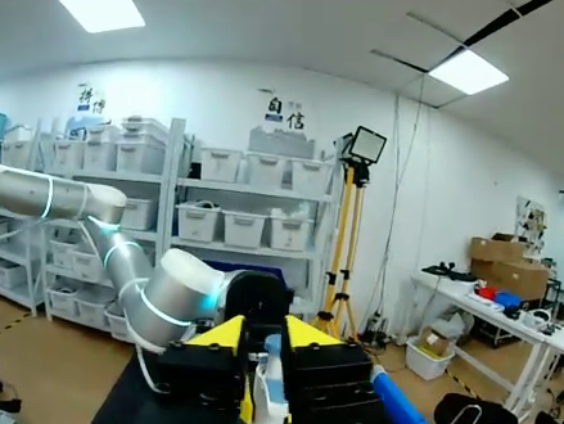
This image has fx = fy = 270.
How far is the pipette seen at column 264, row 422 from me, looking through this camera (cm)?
12.8 centimeters
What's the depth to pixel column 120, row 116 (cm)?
217.5 centimeters
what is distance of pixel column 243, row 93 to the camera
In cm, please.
234.2 centimeters
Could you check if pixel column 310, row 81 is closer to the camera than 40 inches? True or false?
false
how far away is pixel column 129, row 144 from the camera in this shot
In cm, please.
170.4 centimeters
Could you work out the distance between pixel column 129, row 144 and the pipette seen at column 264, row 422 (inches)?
79.5 inches
